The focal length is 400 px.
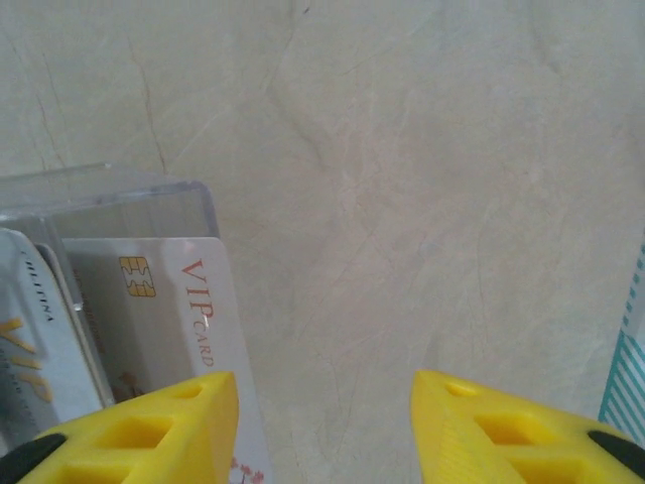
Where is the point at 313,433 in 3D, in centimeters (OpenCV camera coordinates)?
(-0.2, 9.8, 20.5)

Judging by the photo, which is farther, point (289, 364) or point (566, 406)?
point (566, 406)

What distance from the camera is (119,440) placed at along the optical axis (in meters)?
0.069

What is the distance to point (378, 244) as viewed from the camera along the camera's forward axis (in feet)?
0.621

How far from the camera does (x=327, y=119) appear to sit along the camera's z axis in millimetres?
162

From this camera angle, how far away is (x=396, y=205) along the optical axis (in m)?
0.187

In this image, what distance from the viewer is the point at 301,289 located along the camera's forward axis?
0.587 feet

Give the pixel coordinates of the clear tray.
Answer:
[111,197]

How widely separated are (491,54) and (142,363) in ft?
0.641

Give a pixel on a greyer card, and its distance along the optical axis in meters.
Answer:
[25,354], 0.102 meters

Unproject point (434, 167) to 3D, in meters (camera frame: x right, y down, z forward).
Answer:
(0.056, -0.036, 0.190)

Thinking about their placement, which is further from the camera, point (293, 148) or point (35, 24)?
point (293, 148)

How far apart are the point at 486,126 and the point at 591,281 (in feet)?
0.499

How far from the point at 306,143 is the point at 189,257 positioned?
0.084 meters

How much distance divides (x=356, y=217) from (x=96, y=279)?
10.9 cm

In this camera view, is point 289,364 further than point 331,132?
Yes

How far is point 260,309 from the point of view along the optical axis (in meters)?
0.173

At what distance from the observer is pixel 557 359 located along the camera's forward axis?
0.913 feet

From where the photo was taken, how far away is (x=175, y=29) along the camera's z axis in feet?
0.435

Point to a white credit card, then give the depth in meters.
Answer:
(166, 312), 0.103 meters
